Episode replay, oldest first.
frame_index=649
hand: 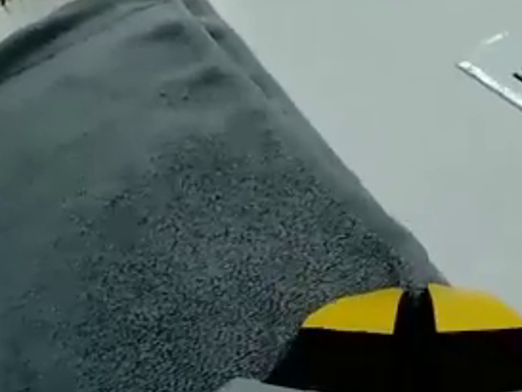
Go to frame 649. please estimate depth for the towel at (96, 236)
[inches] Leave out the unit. 6.7
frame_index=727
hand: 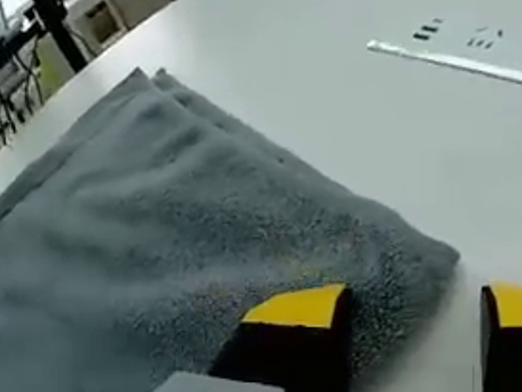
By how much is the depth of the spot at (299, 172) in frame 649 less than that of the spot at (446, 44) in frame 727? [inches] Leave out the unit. 2.1
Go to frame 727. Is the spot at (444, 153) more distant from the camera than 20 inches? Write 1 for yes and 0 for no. 0
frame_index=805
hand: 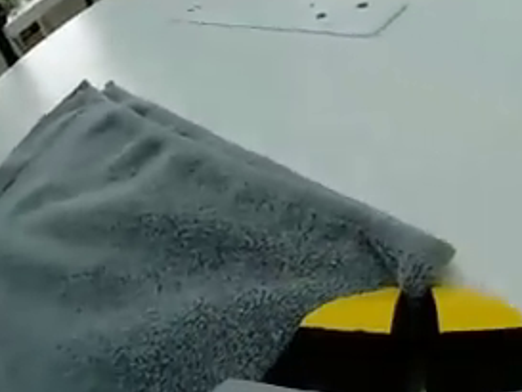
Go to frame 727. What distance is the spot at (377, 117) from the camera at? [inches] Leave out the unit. 8.1
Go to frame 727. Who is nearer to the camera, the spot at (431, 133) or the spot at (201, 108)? spot at (431, 133)
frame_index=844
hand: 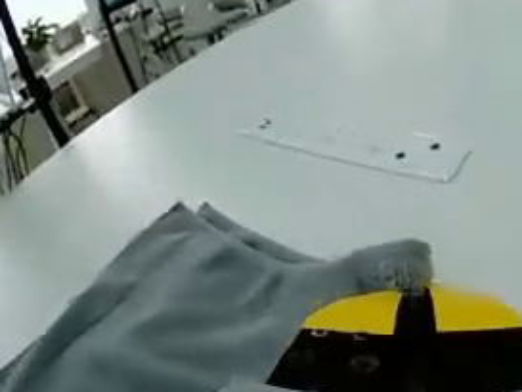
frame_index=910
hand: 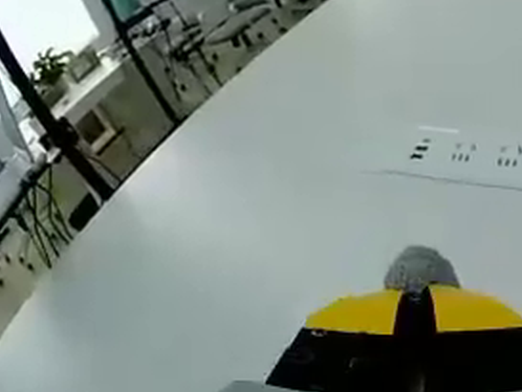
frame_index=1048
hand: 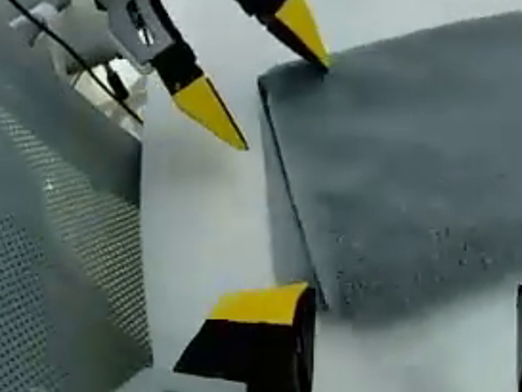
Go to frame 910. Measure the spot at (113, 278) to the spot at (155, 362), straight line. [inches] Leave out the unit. 6.7
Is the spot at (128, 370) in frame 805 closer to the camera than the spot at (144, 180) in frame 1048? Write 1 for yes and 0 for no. 1
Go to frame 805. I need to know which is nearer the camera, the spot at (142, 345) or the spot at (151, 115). spot at (142, 345)
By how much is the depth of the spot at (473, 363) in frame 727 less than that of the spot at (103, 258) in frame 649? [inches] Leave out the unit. 2.0
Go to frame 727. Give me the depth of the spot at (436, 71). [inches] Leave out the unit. 8.2
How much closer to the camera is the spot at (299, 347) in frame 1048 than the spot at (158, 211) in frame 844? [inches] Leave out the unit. 14.6
